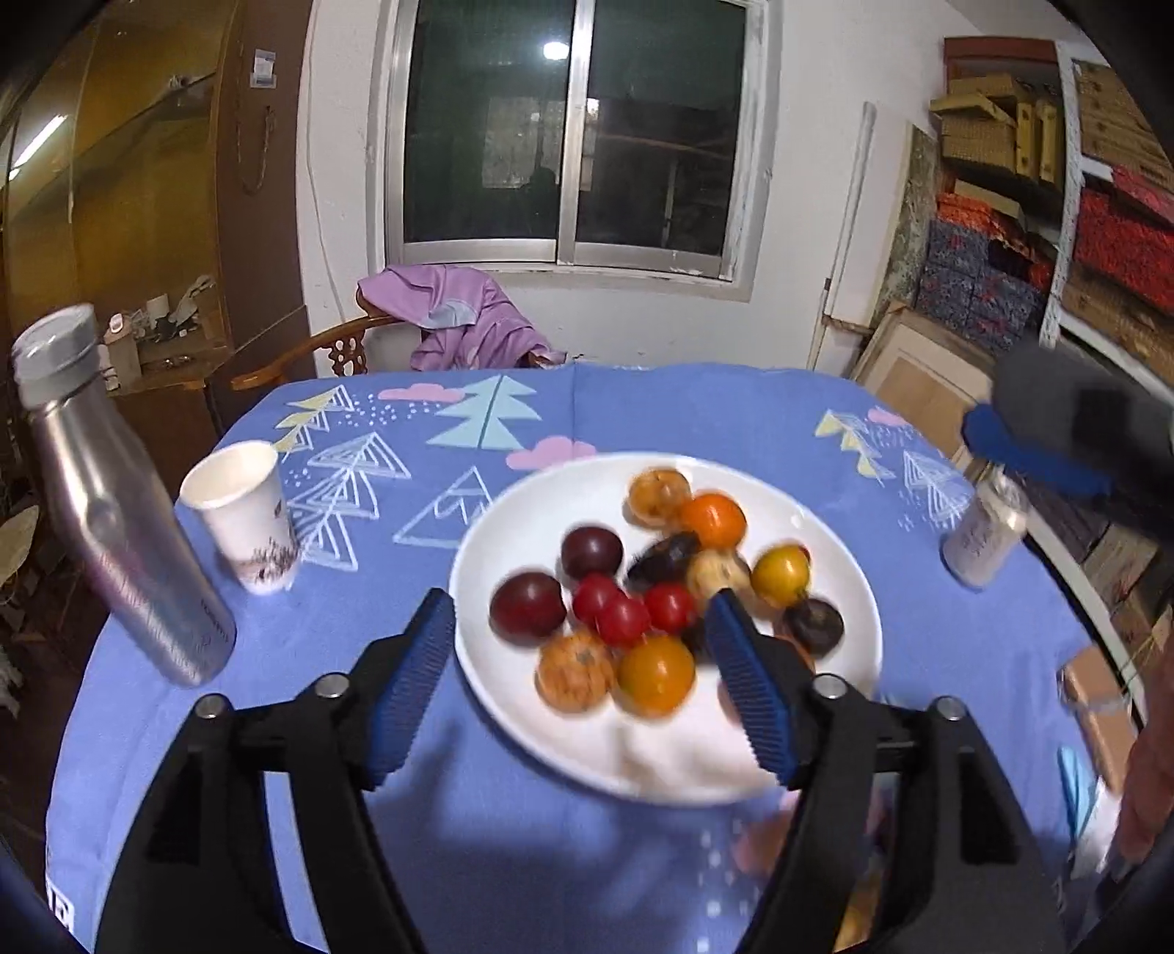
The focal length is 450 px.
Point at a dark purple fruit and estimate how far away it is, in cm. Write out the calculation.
Position in the image: (588, 548)
Edges: (560, 556), (622, 548)
Size in the image = √((622 − 560)² + (556 − 548)²) = 63 px
Physical size ≈ 3.6 cm
Depth = focal length × physical size / size in the image = 450 × 3.6 / 63 = 25.7 cm
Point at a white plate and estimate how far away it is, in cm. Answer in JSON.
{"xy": [690, 756], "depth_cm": 18.6}
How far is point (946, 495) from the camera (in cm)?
38.8
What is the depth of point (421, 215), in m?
1.17
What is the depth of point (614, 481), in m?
0.34
